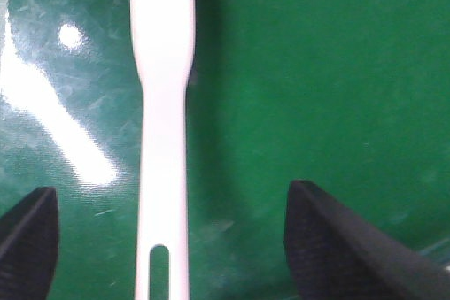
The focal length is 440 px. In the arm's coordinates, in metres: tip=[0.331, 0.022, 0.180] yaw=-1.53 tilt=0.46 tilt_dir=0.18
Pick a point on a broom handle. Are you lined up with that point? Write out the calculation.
Broom handle: pixel (162, 85)
Spot straight below the gripper: (179, 181)
Offset right in the picture ~ -0.010 m
Offset up in the picture ~ 0.051 m
Picture right, in the arm's axes = (cos(yaw), sin(yaw)) = (cos(-1.53), sin(-1.53)) = (0.041, -0.999)
Picture up, in the arm's axes = (-sin(yaw), cos(yaw)) = (0.999, 0.041)
Move = offset right * picture right + offset up * picture up = -0.010 * (0.041, -0.999) + 0.051 * (0.999, 0.041) = (0.051, 0.012) m
Target = tip + move = (0.331, 0.022) + (0.051, 0.012) = (0.382, 0.034) m
Length of the move = sqrt(0.051**2 + 0.012**2) = 0.052 m
Lined up (within 0.02 m)? 0.052 >= 0.02, so no
